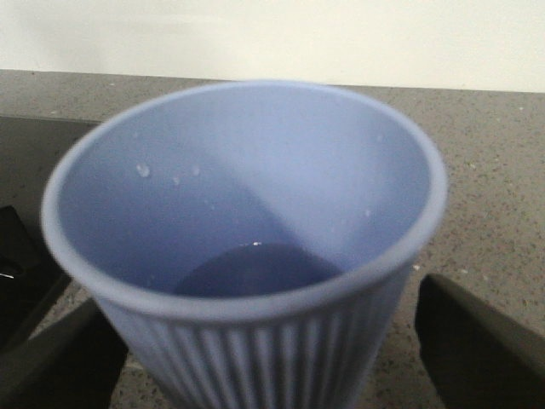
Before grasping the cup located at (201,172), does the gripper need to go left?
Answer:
yes
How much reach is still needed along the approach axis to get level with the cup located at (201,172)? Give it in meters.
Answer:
I'd say 0.033 meters.
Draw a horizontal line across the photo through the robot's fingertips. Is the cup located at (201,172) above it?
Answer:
Yes.
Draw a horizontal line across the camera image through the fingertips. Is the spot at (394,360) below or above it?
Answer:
In the camera image, the spot at (394,360) is below the fingertips.
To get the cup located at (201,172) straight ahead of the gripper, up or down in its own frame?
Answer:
You'd move up.
